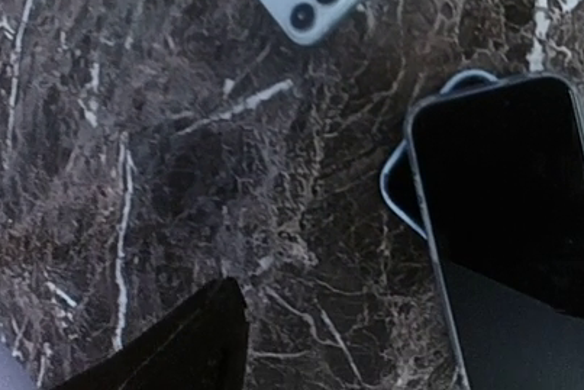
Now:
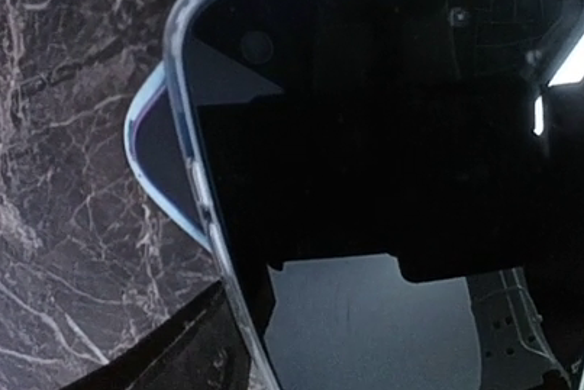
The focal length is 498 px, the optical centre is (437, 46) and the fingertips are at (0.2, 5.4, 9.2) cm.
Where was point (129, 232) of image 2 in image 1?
[373, 244]
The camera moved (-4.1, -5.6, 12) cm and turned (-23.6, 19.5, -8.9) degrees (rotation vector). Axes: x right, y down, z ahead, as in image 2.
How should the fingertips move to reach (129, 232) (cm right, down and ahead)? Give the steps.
Same point in image 1: (373, 244)
Lens distortion: significant, but it mostly cancels in the depth
Corrected for the turn = (373, 244) rotated by (23.6, -19.5, 8.9) degrees = (179, 11)
Shift in y = 11 − 232 = -221 px
Pixels from centre = 11 − 46 = -35 px
Depth = (focal length × move down − pixels from centre × move ahead) ÷ shift = (498 × (-5.6) − (-35) × 12) ÷ (-221) = (-2788.8 − (-420)) ÷ (-221) = -2368.8 ÷ (-221) = 10.7 cm
Right of the camera ≈ -8.1 cm
Down from the camera ≈ 4.9 cm
From the fingertips = (right, down, depth) − fingertips = (-8.1, 4.9, 10.7) − (0.2, 5.4, 9.2) = (-8.3, -0.5, 1.5) cm
If I closed now, would that point be between the fingertips? no
